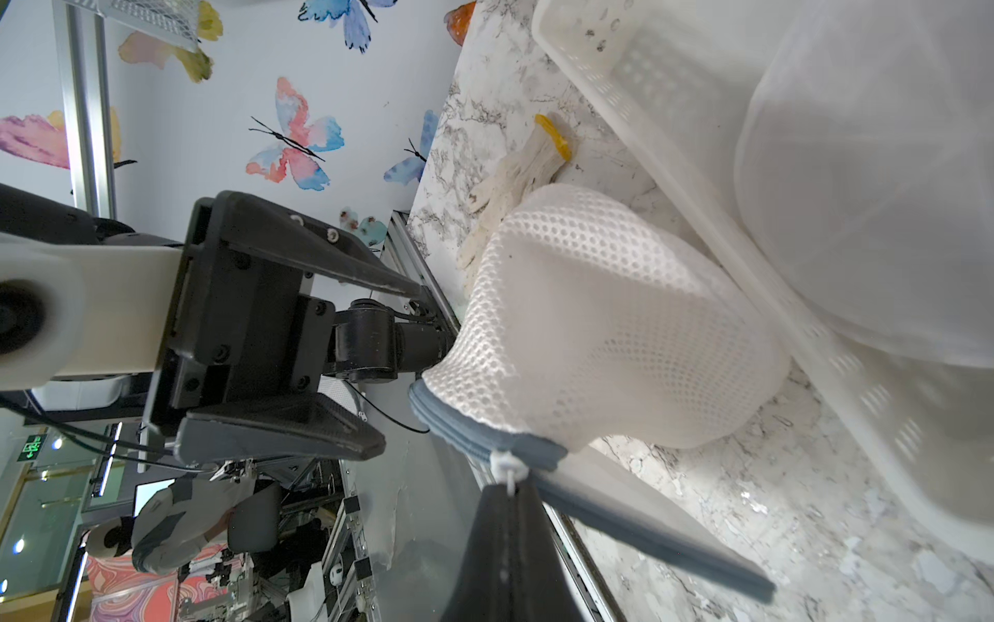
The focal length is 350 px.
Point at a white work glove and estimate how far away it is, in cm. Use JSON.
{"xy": [526, 169], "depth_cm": 36.4}
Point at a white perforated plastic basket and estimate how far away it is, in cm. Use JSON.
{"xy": [668, 63], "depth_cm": 25.5}
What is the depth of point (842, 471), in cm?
17.8
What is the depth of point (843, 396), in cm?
12.0
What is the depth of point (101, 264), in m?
0.134
